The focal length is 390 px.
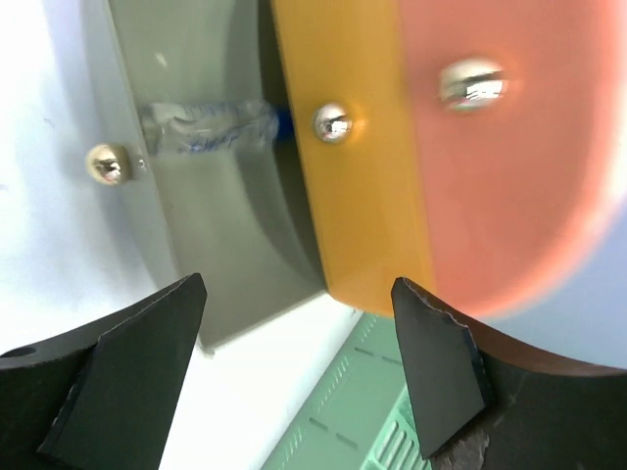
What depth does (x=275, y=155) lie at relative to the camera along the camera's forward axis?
0.320 metres

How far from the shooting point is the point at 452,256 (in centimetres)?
19.6

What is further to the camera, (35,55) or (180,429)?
(180,429)

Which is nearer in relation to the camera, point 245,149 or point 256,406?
point 245,149

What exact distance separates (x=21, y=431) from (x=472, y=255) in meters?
0.180

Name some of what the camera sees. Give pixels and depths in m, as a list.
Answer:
- yellow drawer (358,176): 0.223 m
- salmon drawer (500,166): 0.168 m

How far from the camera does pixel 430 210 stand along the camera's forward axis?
0.646 feet

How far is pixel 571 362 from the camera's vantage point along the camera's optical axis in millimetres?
68

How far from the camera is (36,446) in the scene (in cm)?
6.2

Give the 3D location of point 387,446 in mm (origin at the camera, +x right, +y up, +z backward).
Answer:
(64, -181, -333)

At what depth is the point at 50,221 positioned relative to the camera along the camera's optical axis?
24.8 centimetres

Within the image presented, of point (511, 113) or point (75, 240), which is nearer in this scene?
point (511, 113)

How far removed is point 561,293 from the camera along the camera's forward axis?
16.77 inches

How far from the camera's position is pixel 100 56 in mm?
255

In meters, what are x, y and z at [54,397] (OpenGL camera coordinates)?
(-0.043, -0.026, -0.062)

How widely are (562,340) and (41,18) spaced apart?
0.560 meters

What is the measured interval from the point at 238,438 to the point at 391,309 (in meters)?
0.203

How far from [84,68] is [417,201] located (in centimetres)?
24.0
